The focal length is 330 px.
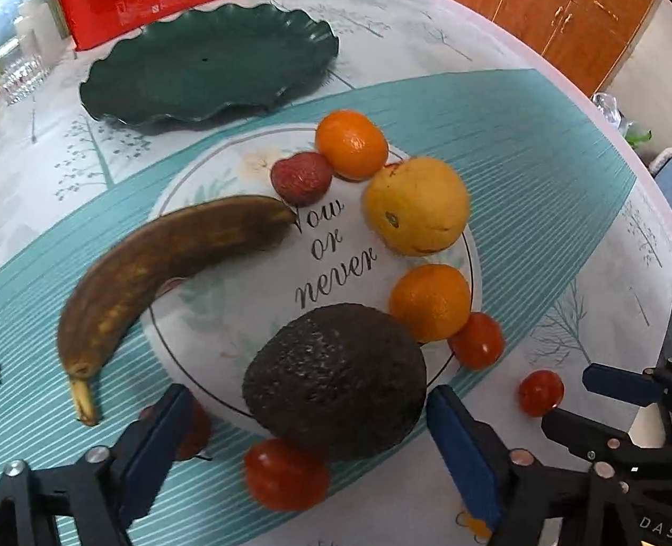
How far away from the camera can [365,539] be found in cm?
12.0

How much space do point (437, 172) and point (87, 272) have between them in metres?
0.179

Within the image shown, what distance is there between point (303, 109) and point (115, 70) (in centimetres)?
20.5

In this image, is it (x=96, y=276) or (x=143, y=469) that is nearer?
(x=143, y=469)

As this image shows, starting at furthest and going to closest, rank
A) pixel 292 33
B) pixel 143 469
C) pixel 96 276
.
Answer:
pixel 292 33, pixel 96 276, pixel 143 469

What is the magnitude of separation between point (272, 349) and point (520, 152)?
281mm

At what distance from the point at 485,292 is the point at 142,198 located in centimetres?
22.3

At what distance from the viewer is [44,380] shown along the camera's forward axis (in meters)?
0.123

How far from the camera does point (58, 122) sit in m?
0.206

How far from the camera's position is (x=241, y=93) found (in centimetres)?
22.4

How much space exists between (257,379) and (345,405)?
34mm

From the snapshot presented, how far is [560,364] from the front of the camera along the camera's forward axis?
0.174 m

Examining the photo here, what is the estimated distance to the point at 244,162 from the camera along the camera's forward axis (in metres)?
0.200

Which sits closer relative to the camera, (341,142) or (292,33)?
(341,142)

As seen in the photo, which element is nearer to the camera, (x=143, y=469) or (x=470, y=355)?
(x=143, y=469)

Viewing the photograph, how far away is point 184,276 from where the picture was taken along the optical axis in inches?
5.81

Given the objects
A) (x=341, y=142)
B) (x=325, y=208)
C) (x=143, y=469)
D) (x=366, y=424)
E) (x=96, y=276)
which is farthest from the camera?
(x=325, y=208)

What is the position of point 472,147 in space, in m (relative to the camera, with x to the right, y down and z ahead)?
(0.116, -0.106, 0.242)

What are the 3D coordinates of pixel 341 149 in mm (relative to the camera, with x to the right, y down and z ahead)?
(4, -69, 173)

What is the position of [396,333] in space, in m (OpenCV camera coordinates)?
(0.022, 0.022, 0.117)

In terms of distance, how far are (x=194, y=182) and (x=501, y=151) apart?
248mm

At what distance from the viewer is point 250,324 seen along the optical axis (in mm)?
157

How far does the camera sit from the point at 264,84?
0.232 metres
